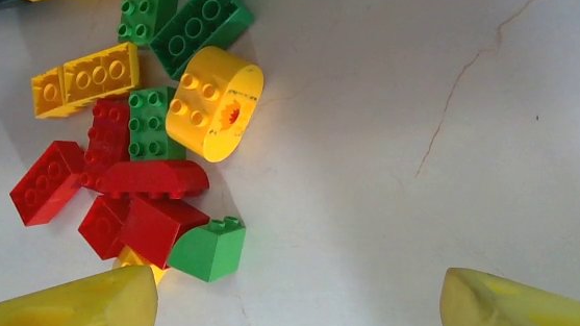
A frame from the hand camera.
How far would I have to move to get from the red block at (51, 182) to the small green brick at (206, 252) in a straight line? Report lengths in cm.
roughly 14.9 centimetres

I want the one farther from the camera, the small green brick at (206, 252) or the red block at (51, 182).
the red block

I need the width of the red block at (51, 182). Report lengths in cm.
roughly 3.7 centimetres

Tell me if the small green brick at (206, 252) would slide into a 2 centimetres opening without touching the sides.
no

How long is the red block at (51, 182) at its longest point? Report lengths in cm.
roughly 7.0 centimetres

